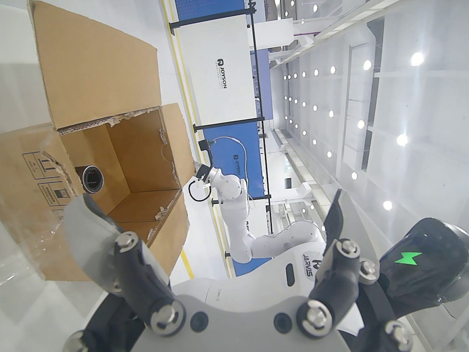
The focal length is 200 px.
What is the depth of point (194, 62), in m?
2.603
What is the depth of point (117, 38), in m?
0.275
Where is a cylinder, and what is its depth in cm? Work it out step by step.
Location: (92, 179)
Edges: (86, 165), (97, 192)
Apparent size = √((97 − 86)² + (192 − 165)²) = 29 px
True size ≈ 5.0 cm
Depth = focal length × true size / apparent size = 200 × 5.0 / 29 = 34.5 cm
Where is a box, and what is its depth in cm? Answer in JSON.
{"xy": [127, 160], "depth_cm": 52.1}
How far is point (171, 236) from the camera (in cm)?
45.7
